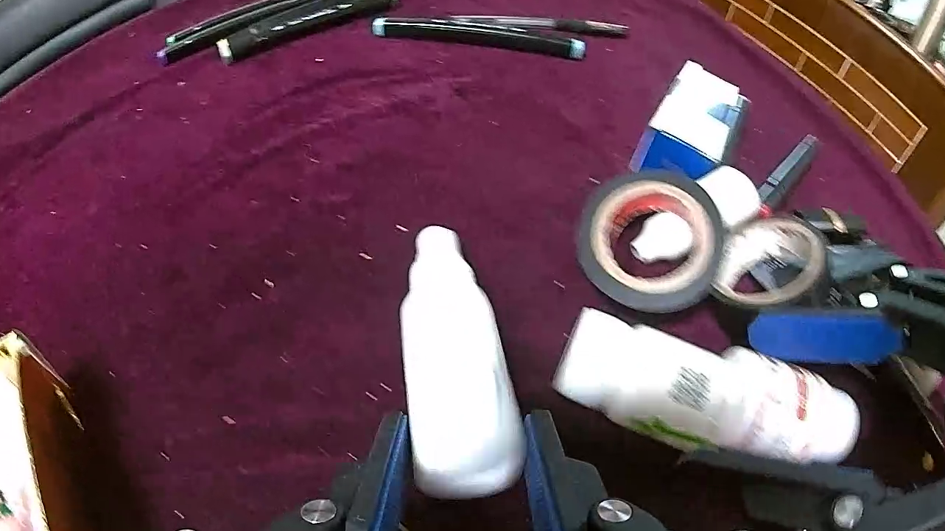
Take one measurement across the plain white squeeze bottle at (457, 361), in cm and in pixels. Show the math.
Real size ≈ 2.9 cm
Opposite edges: (403, 367), (505, 356)
Size in the image = sqrt((505 - 403)^2 + (367 - 356)^2) = 103 px
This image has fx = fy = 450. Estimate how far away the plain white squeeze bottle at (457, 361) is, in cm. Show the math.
Distance from the camera = focal length * real size / size in the image = 450 * 2.9 / 103 = 12.7 cm
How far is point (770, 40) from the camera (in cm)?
65.2
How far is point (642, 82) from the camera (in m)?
0.267
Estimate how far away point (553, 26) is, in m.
0.295
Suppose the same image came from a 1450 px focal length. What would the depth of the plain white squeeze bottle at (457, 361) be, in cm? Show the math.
Distance from the camera = focal length * real size / size in the image = 1450 * 2.9 / 103 = 40.8 cm
